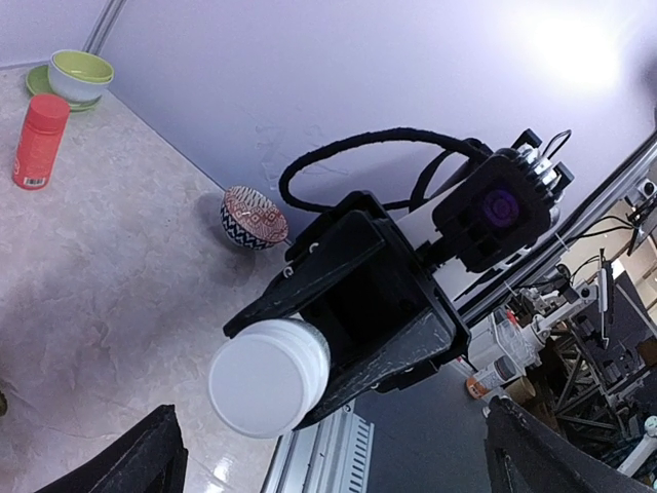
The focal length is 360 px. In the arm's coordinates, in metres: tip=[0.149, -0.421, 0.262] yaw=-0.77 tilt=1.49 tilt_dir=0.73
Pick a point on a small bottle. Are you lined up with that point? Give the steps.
Small bottle: pixel (46, 117)
Where the gripper would land if it went straight down: below the image
Offset right in the image ≈ -0.266 m
Offset up in the image ≈ 0.262 m
Image right, in the arm's axes = (cos(yaw), sin(yaw)) = (cos(-0.77), sin(-0.77)) = (0.718, -0.696)
Image up, in the arm's axes = (-sin(yaw), cos(yaw)) = (0.696, 0.718)
Move = offset right * image right + offset up * image up = -0.266 * (0.718, -0.696) + 0.262 * (0.696, 0.718) = (-0.009, 0.373) m
Target = tip + move = (0.149, -0.421) + (-0.009, 0.373) = (0.140, -0.048) m
Length of the move = sqrt((-0.009)^2 + 0.373^2) = 0.373 m
Lined up (within 0.02 m)? 0.373 >= 0.02, so no
